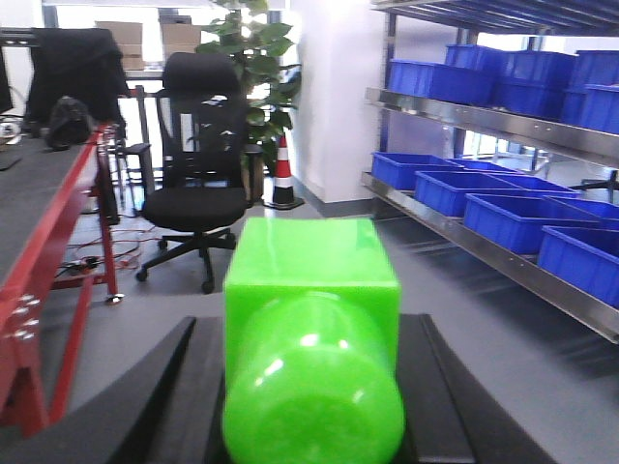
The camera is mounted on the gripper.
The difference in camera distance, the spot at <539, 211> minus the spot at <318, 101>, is -0.8 metres.
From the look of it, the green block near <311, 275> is 0.1 metres from the camera.
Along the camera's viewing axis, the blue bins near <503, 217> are 1.9 metres out.
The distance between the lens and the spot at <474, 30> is 2.9 metres.
